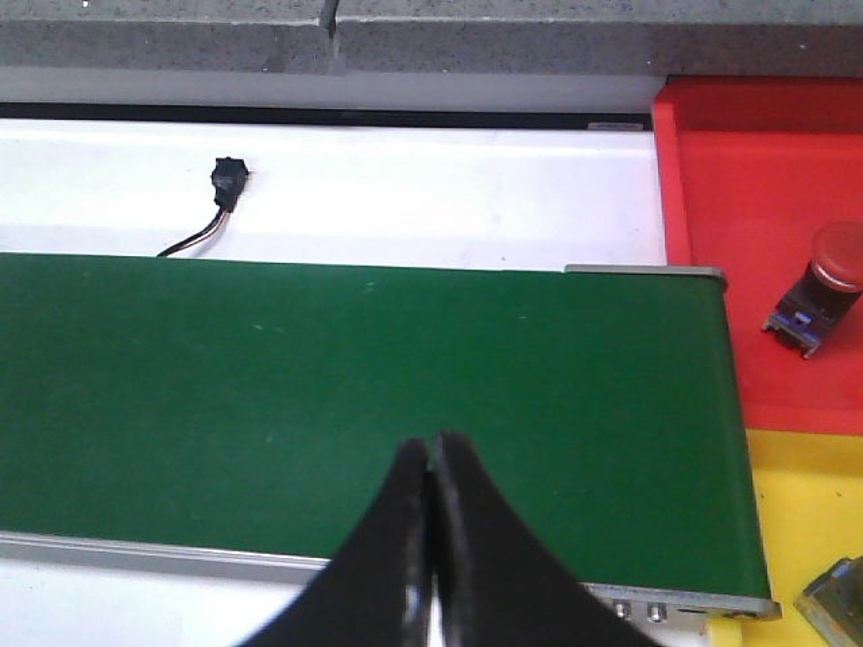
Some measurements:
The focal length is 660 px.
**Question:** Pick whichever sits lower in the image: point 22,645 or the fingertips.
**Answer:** point 22,645

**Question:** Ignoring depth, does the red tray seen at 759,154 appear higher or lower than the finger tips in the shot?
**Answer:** higher

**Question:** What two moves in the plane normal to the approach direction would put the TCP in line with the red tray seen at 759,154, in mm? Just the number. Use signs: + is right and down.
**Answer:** (+217, -10)

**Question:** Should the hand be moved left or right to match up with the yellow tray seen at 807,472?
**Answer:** right

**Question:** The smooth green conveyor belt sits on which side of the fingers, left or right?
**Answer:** left

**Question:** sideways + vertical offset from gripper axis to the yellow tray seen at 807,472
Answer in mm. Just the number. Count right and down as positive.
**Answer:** (+186, +124)

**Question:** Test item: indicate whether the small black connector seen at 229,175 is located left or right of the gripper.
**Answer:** left

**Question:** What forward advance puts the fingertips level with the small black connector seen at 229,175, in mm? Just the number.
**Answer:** 373

